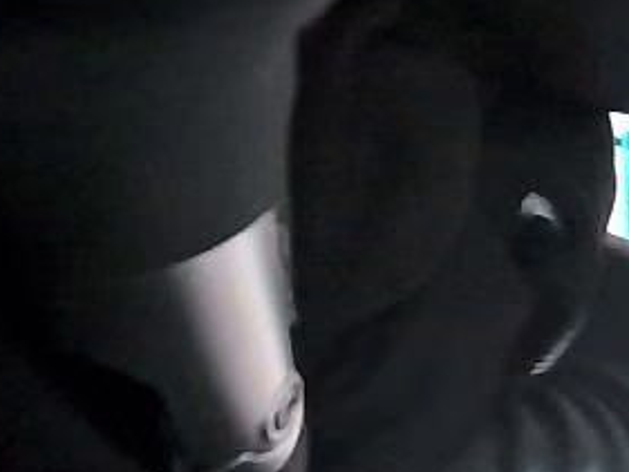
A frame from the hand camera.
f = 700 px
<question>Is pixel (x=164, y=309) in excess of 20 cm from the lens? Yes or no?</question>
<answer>no</answer>
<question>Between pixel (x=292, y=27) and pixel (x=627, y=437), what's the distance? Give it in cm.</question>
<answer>Between pixel (x=292, y=27) and pixel (x=627, y=437), the distance is 13.8 cm.</answer>
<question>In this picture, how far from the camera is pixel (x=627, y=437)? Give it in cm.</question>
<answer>From the lens, pixel (x=627, y=437) is about 16.2 cm away.</answer>
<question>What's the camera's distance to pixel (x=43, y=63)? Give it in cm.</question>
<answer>The range from the camera to pixel (x=43, y=63) is 6.2 cm.</answer>
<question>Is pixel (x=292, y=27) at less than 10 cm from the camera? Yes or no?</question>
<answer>yes</answer>
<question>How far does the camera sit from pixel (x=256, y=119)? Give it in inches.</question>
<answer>Pixel (x=256, y=119) sits 2.8 in from the camera.</answer>
